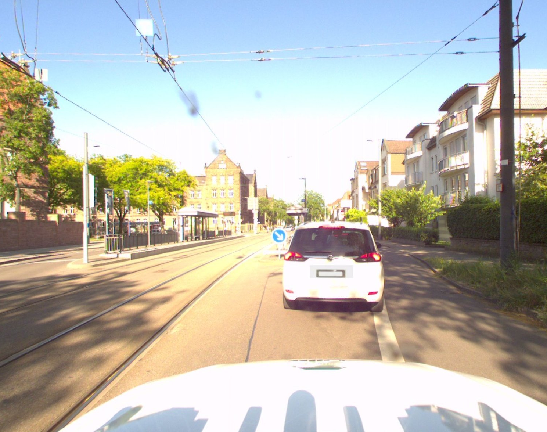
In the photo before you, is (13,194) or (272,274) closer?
(272,274)

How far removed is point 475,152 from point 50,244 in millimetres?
33495

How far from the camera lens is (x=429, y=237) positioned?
874 inches

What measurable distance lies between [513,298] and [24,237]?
30897mm

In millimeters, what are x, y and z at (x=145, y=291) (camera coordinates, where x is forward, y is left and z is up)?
(9116, 3063, -1846)

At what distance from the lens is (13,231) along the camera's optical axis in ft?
87.4

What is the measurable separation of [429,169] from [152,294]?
101ft

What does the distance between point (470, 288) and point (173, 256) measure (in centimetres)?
1630

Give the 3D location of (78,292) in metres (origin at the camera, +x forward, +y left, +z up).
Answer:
(9.33, 4.73, -1.88)

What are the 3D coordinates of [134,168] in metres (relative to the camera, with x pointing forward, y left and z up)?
(56.13, 20.32, 6.89)

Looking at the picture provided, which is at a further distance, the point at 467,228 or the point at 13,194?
the point at 13,194

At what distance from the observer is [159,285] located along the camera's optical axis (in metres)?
10.1

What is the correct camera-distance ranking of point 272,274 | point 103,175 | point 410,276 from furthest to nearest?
point 103,175, point 272,274, point 410,276

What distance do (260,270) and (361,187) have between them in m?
56.1

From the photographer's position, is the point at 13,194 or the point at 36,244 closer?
the point at 36,244

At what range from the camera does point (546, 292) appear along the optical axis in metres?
5.17

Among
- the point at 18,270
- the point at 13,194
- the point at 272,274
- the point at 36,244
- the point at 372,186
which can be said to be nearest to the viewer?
the point at 272,274

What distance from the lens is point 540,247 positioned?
11095mm

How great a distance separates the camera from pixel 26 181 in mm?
40095

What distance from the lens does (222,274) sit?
1192 centimetres

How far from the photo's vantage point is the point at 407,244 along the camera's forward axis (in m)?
24.6

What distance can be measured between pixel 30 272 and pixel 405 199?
24.2 metres

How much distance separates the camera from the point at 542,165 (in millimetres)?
16267
